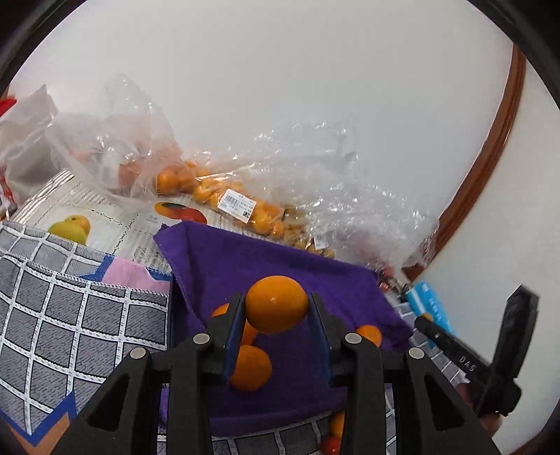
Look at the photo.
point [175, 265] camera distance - 0.176 m
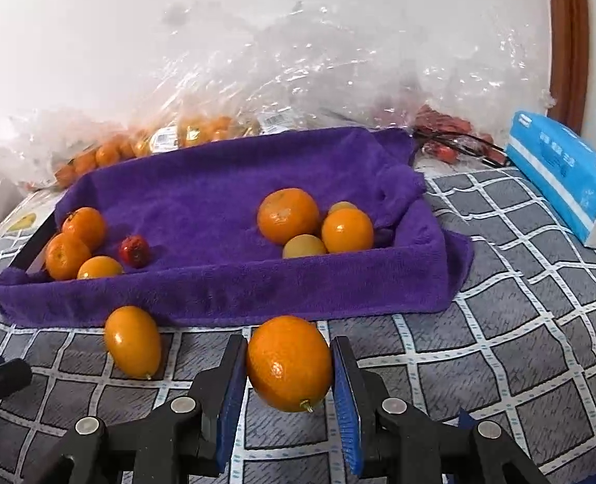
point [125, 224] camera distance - 0.274 m
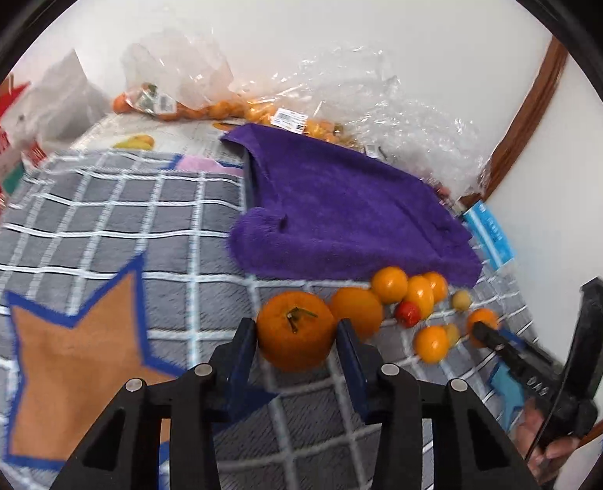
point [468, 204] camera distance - 0.655 m
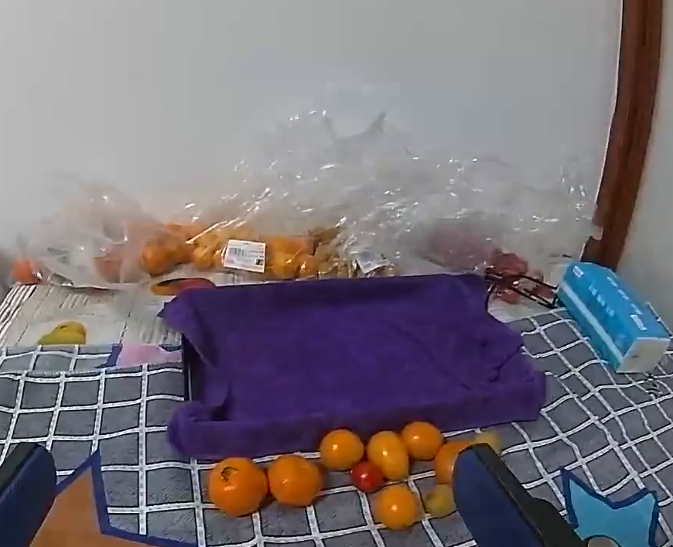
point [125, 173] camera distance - 0.615 m
